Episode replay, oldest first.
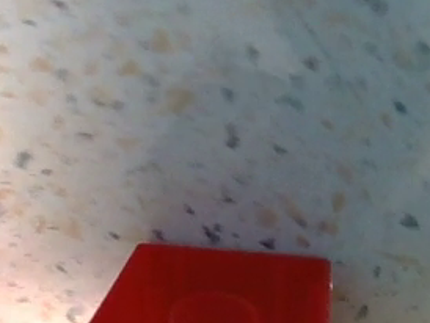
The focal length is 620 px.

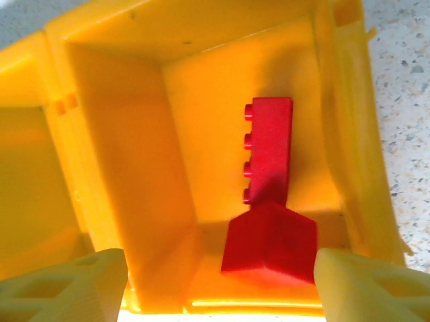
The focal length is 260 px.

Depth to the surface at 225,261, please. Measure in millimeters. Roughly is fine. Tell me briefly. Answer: It's about 129 mm away.
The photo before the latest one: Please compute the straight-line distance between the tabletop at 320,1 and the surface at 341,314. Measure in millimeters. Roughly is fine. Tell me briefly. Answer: Approximately 50 mm.
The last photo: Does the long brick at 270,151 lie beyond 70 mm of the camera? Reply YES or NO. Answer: YES
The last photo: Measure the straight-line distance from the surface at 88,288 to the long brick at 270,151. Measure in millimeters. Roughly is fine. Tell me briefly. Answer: roughly 100 mm
